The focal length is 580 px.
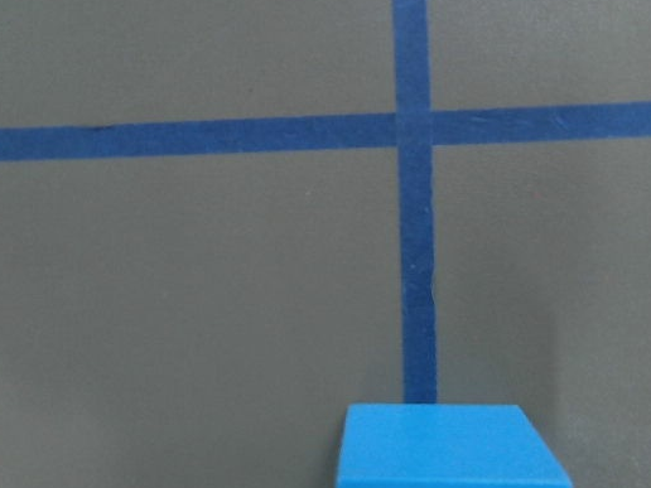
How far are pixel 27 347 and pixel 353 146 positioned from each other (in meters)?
0.118

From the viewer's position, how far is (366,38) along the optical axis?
16.8 cm

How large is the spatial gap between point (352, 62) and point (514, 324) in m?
0.090

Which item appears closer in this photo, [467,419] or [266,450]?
[467,419]

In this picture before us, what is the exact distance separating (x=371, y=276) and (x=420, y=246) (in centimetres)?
1.7

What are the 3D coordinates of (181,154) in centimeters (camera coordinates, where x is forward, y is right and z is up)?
(17.6, -4.3, 2.7)

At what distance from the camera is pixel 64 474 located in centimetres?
18.6

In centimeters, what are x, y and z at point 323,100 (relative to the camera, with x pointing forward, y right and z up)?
(17.0, -0.1, 4.2)

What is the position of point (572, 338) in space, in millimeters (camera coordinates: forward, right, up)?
(168, 72, -28)

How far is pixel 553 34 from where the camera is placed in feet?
0.534

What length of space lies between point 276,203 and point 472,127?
2.42 inches

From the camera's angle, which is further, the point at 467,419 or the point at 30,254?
the point at 30,254

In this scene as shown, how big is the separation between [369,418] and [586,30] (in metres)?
0.126

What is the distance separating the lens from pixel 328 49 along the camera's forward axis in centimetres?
16.9

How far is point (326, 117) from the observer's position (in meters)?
0.171

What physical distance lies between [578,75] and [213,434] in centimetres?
15.2

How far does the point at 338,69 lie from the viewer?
16.9 cm

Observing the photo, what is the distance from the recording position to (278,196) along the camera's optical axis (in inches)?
6.84

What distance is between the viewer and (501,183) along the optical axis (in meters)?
0.167

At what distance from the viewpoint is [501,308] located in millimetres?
170
